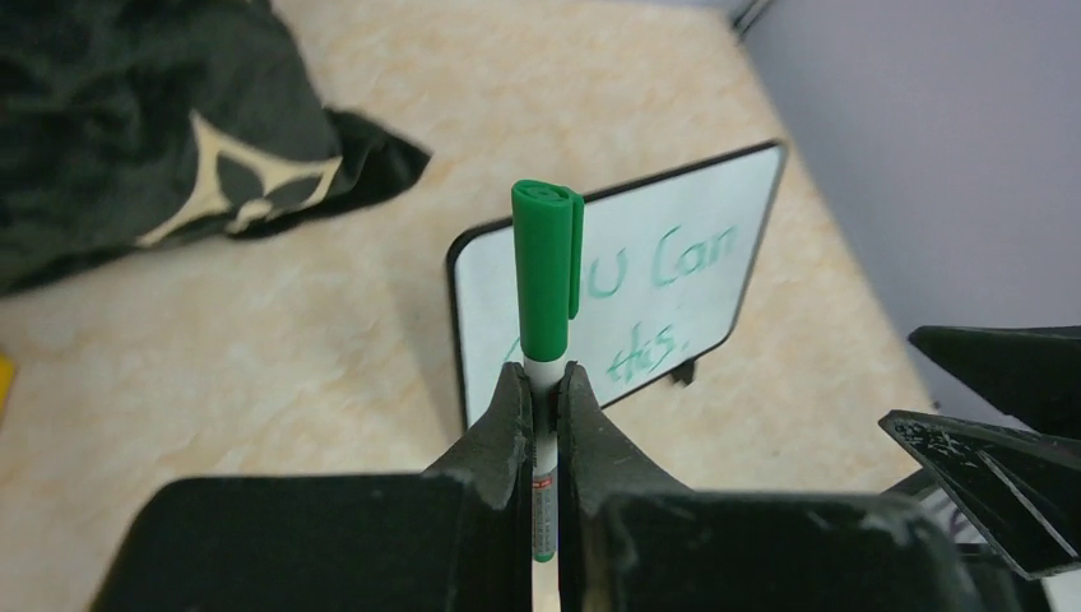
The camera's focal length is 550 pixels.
### Would you mind estimating how wide the green cap at 546,204 is?
About 1.4 centimetres.

### Find which of the whiteboard and the green cap at 546,204 lies farther from the camera.
The whiteboard.

